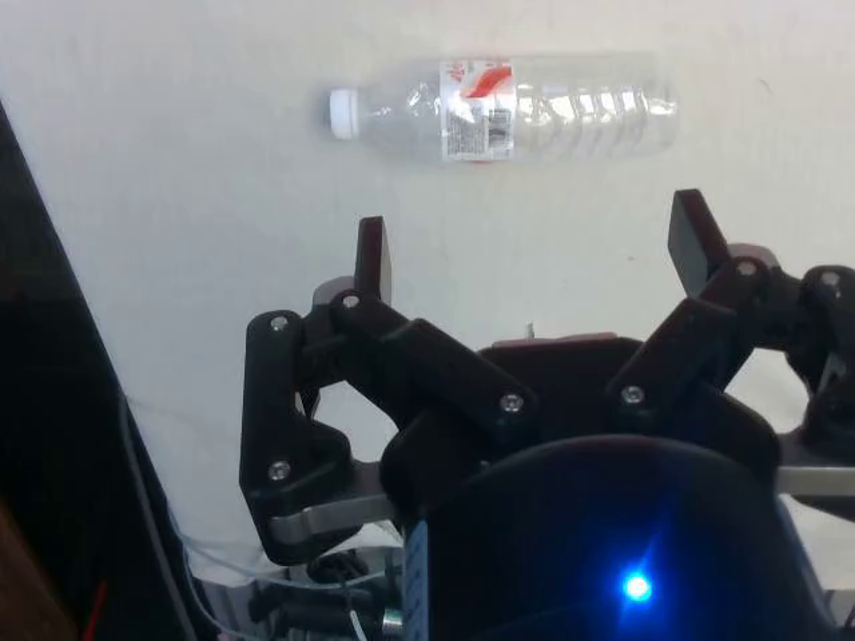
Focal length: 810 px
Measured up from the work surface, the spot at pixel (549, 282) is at 0.0 centimeters.
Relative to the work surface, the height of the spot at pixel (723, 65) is 0.0 centimeters.
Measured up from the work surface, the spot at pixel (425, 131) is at 5.9 centimeters.
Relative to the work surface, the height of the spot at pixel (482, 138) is 6.1 centimeters.
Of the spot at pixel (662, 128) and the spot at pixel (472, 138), the spot at pixel (472, 138) is higher.
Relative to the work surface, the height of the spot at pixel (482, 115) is 6.1 centimeters.
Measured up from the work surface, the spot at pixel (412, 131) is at 5.6 centimeters.
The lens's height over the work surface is 54.7 centimeters.
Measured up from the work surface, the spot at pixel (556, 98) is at 6.0 centimeters.
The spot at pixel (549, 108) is 6.2 centimeters above the work surface.
